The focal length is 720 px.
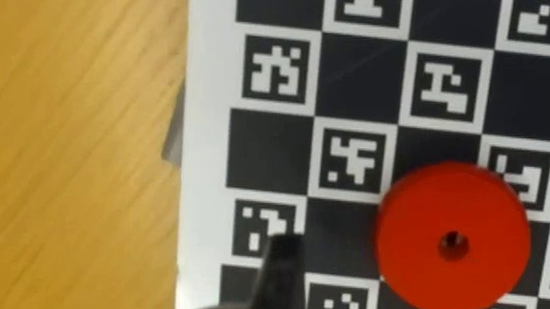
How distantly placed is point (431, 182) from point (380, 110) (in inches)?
0.84

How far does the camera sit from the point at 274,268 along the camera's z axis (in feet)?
0.45

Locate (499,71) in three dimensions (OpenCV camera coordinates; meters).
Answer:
(0.052, -0.019, 0.163)

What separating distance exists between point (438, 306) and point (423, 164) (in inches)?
1.35

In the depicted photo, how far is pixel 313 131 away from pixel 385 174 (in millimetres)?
20

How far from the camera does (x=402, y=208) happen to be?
165mm

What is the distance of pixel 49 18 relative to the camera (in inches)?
7.93

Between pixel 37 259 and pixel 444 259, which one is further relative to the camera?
pixel 37 259

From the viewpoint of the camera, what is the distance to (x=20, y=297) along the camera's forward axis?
0.735 ft

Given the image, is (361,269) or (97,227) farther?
(97,227)

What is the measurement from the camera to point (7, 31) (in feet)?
0.67

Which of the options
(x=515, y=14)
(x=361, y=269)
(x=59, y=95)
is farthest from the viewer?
(x=59, y=95)

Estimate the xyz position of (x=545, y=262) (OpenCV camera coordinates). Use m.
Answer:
(0.067, 0.027, 0.173)

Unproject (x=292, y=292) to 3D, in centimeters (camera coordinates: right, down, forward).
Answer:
(0.3, 2.5, 13.1)

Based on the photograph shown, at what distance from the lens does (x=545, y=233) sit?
17.1cm

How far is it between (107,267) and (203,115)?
0.214 feet

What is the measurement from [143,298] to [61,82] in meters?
0.07

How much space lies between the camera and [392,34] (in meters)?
0.17

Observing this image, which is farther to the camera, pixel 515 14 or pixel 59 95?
pixel 59 95

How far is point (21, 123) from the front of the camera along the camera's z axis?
0.21 m

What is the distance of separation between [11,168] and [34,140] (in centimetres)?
1.1

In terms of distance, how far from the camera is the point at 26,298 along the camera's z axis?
0.22 metres

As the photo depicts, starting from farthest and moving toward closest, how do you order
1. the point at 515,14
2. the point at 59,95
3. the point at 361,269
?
the point at 59,95, the point at 361,269, the point at 515,14
